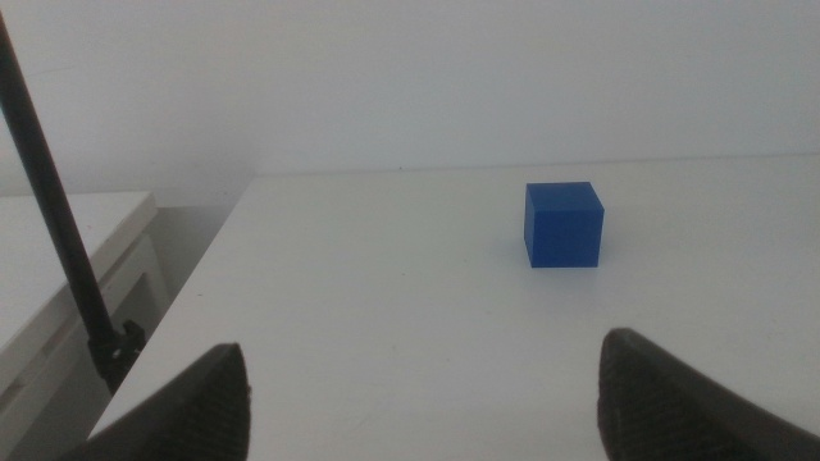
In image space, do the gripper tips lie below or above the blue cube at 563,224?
below

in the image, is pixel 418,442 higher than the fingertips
no

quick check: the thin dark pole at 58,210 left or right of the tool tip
left

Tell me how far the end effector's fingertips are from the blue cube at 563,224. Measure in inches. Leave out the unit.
13.6

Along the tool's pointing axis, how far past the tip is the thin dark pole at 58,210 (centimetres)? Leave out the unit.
29.6

